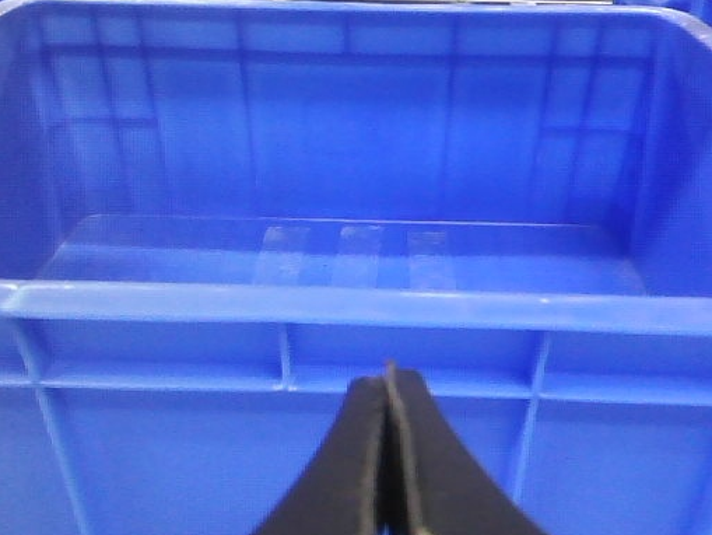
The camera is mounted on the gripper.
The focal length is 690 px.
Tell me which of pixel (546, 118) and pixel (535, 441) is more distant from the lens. Pixel (546, 118)
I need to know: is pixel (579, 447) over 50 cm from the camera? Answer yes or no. No
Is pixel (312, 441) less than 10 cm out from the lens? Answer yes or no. No
